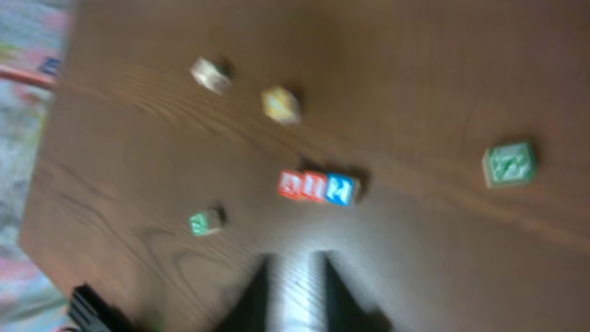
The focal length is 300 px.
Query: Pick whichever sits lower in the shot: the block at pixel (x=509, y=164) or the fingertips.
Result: the fingertips
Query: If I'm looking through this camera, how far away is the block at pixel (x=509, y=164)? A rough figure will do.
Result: 26 cm
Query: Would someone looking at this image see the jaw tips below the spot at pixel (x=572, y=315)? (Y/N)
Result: N
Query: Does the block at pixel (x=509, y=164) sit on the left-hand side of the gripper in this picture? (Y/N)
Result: N
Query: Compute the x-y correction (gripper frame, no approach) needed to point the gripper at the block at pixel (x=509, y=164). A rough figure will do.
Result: 19 cm to the right and 4 cm down
